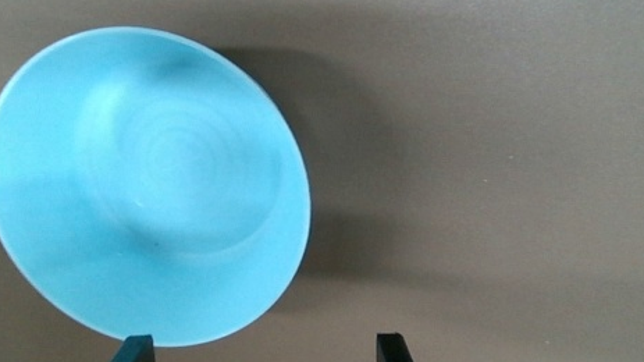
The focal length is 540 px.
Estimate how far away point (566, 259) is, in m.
0.23
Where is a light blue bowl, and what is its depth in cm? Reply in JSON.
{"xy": [148, 191], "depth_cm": 24.6}
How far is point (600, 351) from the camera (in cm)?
24.3
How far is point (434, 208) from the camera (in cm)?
23.2
